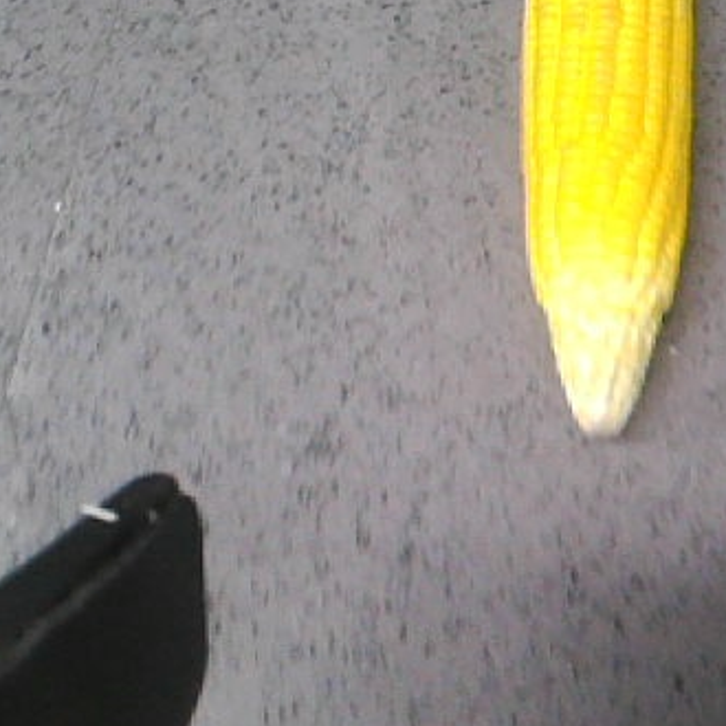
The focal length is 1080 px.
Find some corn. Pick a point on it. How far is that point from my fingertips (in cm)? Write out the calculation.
Where the fingertips would meet: at (546, 544), depth ≈ 11.7 cm
Corn: at (606, 51), depth ≈ 28.8 cm
Forward = object depth − fingertip depth = 28.8 − 11.7 = 17.1 cm
Right of the fingertips ≈ 2.0 cm
Down from the fingertips ≈ -8.4 cm
Total distance = √(forward² + right² + down²) = √(17.1² + 2.0² + (-8.4)²) = 19.2 cm
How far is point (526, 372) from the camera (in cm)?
29.3
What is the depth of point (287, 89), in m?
0.34
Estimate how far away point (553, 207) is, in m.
0.27
